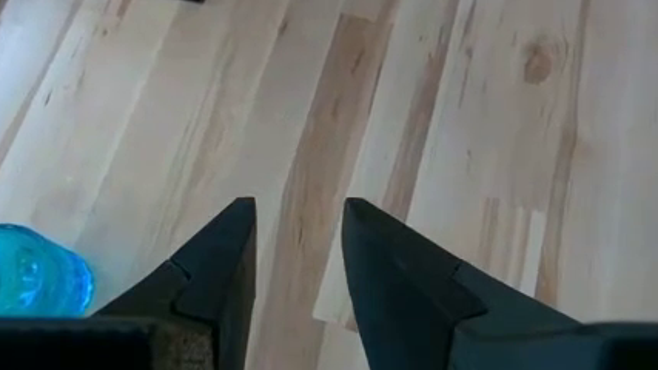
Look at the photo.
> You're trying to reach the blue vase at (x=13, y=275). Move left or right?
left
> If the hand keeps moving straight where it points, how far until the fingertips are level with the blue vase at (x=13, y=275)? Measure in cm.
14.0 cm
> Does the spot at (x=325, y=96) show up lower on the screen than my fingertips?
no
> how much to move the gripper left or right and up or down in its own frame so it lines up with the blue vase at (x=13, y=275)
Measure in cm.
left by 15.1 cm, down by 11.6 cm
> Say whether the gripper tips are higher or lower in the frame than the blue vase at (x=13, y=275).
higher
